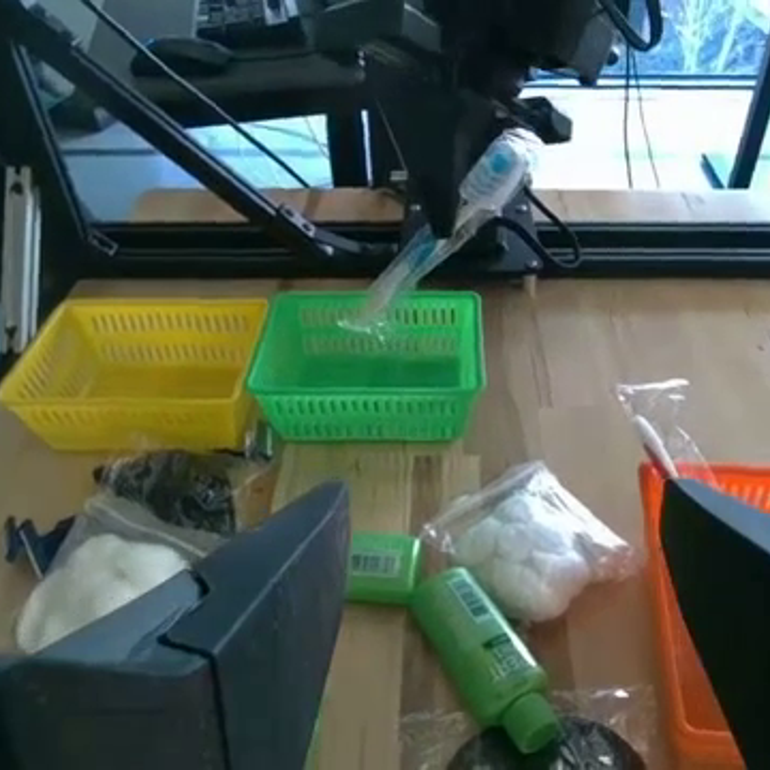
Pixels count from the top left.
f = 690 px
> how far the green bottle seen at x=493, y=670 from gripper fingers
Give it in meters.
0.243
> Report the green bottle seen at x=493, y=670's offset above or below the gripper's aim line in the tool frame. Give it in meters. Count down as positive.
0.184
